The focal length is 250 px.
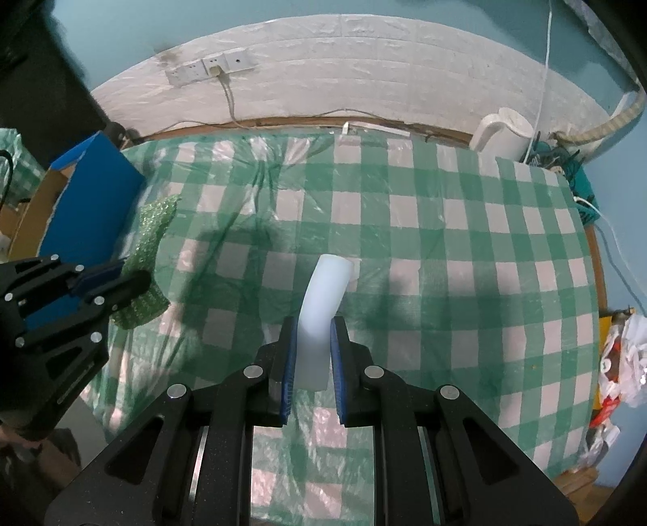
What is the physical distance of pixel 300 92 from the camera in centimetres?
67.7

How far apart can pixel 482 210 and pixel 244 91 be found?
0.816 m

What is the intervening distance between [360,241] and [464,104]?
72.2cm

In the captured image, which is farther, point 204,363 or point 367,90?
point 367,90

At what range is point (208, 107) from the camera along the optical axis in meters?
0.757

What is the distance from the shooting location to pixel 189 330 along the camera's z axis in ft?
0.697

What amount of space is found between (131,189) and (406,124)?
81.5cm

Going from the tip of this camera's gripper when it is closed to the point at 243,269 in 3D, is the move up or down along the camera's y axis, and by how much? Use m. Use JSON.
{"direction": "up", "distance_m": 0.029}

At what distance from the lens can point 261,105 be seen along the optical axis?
0.744 m

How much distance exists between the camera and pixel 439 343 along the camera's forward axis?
19.4cm

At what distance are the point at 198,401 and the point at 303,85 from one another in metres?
0.840

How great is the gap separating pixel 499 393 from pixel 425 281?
140 mm

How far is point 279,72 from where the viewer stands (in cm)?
60.8

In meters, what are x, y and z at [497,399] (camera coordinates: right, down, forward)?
(0.175, 0.129, 0.160)

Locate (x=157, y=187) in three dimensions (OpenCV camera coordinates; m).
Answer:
(-0.198, -0.096, 0.264)

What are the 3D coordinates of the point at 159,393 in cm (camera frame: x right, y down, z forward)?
(-15.1, 13.0, 18.7)

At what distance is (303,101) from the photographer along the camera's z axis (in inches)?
28.00

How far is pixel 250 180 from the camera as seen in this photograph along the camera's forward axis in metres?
0.260

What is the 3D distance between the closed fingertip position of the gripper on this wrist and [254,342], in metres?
0.101

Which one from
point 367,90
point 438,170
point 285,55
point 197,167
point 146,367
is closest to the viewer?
point 146,367

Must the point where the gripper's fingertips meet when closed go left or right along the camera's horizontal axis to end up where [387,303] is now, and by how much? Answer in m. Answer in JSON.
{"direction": "right", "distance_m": 0.065}

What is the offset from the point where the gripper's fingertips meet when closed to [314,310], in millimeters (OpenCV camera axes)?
(0, -14, -11)

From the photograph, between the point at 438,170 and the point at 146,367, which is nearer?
the point at 146,367

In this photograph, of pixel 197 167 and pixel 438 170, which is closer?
pixel 438 170

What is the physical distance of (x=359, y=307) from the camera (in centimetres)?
21.4

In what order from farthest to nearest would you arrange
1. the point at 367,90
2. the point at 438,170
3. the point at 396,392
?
the point at 367,90
the point at 438,170
the point at 396,392

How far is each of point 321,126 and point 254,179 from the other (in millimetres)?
653
